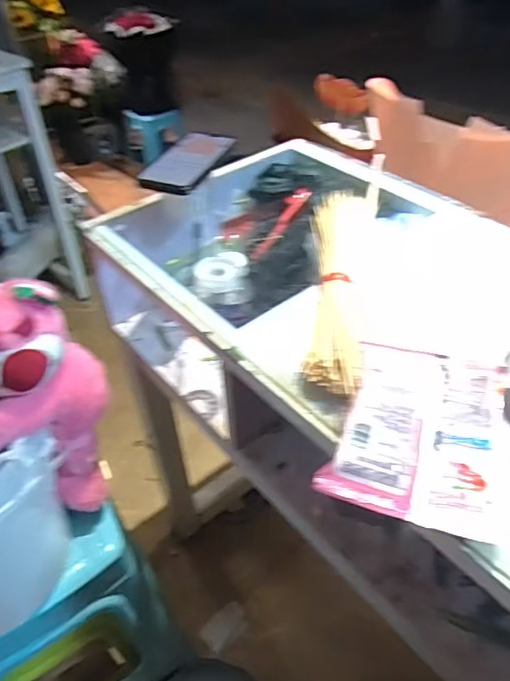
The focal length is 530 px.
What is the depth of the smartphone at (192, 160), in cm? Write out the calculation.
Edge pixels: (139, 183), (235, 140)
Actual size across the line of sight: about 13.5 cm
Size in pixels = sqrt((235 - 139)^2 + (183 - 140)^2) = 105 px
Distance = focal length * actual size / size in pixels = 530 * 13.5 / 105 = 68.1 cm
